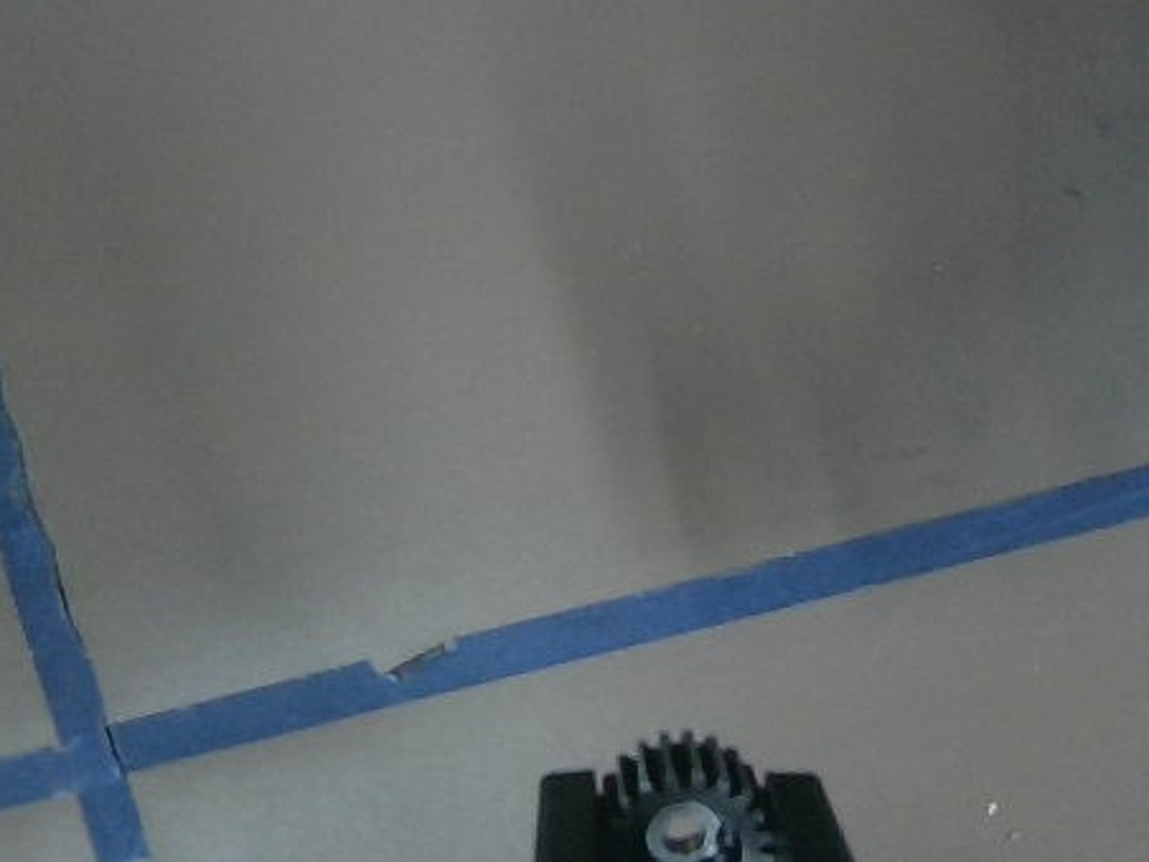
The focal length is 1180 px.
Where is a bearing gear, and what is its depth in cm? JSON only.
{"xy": [685, 814], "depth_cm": 13.9}
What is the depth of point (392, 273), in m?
0.212
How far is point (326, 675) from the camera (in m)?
0.222
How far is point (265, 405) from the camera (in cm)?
21.4
